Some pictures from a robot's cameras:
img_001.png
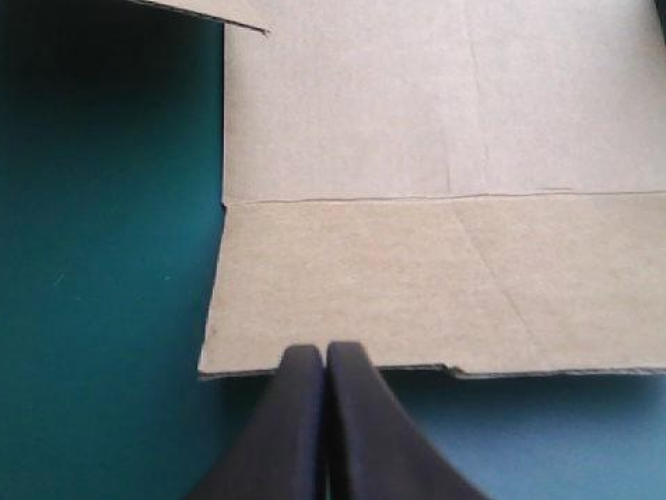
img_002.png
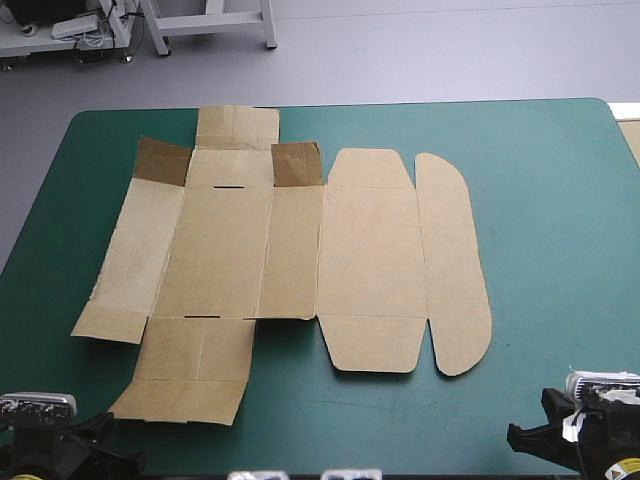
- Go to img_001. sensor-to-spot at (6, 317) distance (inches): 8
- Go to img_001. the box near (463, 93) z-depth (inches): 10
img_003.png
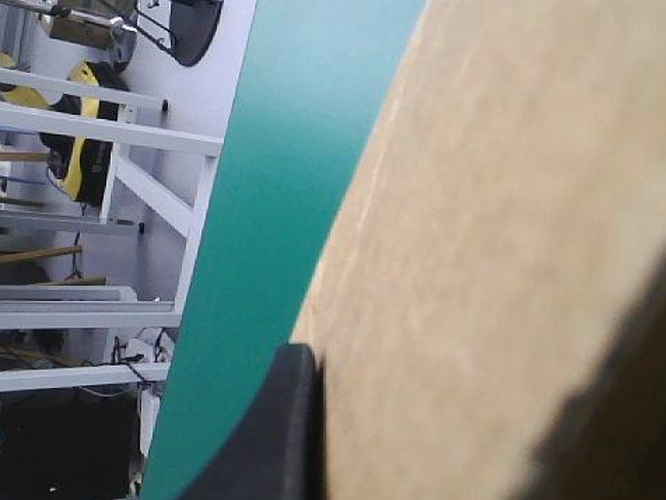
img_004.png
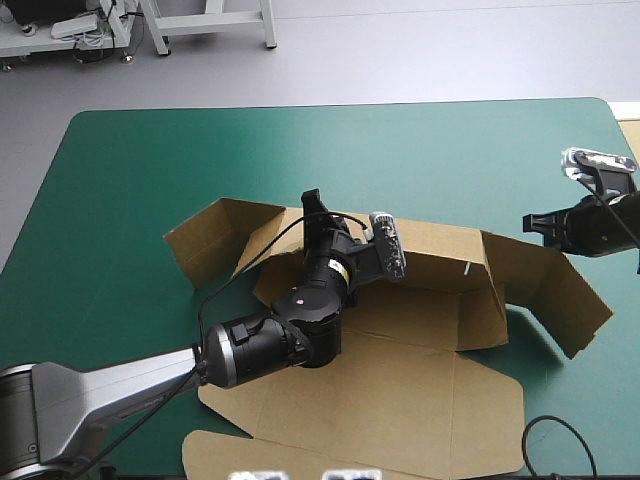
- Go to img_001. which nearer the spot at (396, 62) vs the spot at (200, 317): spot at (200, 317)
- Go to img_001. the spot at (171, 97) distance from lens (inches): 9
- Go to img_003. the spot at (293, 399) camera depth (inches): 4
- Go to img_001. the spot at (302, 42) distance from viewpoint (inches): 10
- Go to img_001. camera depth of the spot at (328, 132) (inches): 9
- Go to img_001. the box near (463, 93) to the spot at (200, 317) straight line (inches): 5
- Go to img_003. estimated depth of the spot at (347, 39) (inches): 16
